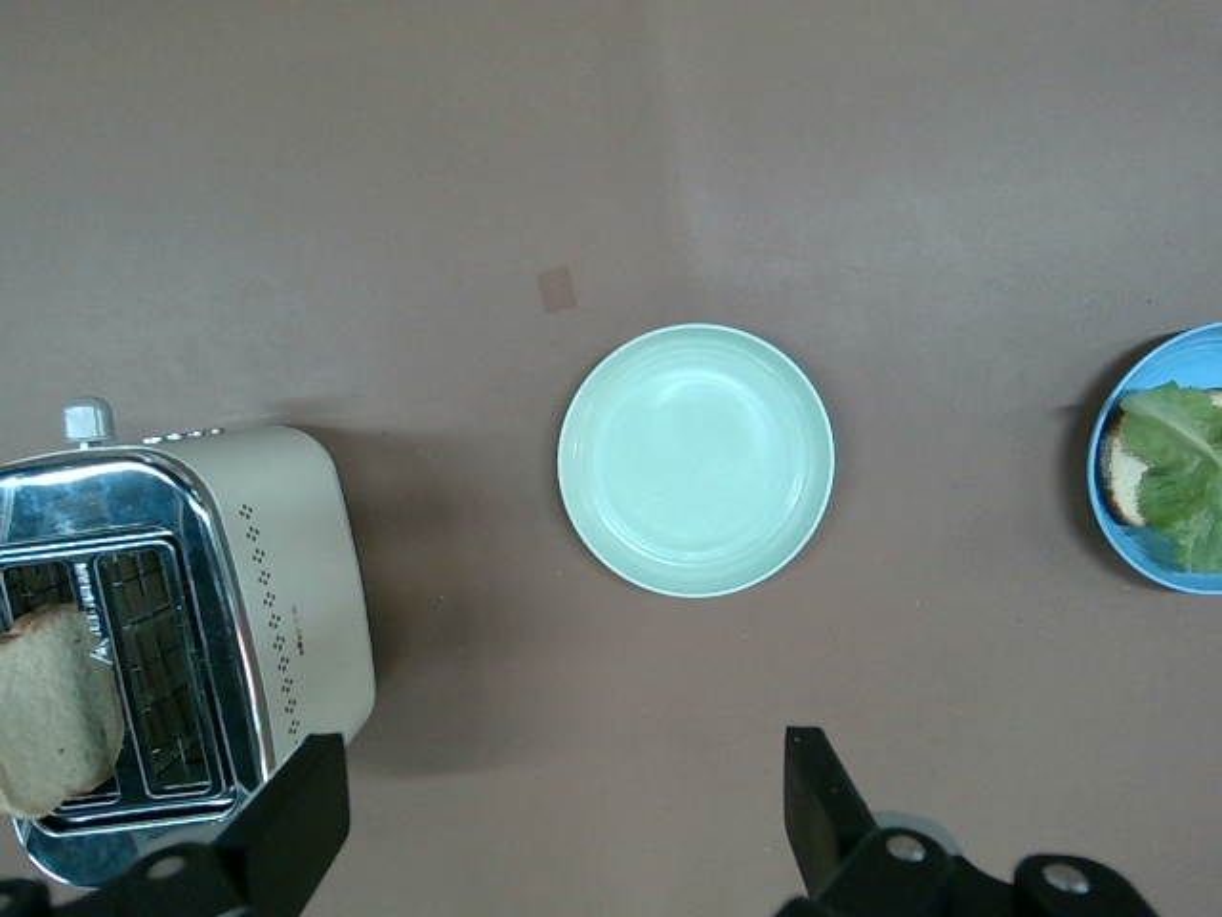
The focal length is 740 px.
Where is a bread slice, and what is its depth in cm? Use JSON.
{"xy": [62, 707], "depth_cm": 39.5}
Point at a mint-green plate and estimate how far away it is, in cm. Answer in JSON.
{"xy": [697, 453], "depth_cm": 55.0}
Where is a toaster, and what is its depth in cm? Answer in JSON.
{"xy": [201, 553], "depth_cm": 38.7}
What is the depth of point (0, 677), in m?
0.370
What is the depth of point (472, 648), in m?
0.582
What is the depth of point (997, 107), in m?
0.521
